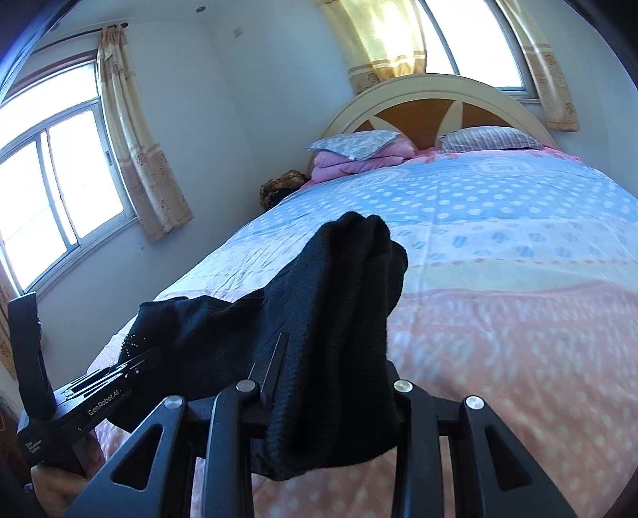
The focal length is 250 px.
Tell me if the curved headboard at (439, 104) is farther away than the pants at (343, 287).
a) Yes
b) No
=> a) Yes
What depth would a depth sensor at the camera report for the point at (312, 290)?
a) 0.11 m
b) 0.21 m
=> a) 0.11 m
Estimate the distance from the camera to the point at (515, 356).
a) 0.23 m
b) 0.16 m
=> b) 0.16 m
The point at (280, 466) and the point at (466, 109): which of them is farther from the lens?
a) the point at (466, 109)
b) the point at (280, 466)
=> a) the point at (466, 109)
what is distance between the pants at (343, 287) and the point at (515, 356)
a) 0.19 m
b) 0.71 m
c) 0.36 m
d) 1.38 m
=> a) 0.19 m
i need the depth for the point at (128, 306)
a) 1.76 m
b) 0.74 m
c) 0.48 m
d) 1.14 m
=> d) 1.14 m
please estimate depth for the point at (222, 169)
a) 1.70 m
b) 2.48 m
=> a) 1.70 m
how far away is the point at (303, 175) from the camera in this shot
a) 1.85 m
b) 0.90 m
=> a) 1.85 m
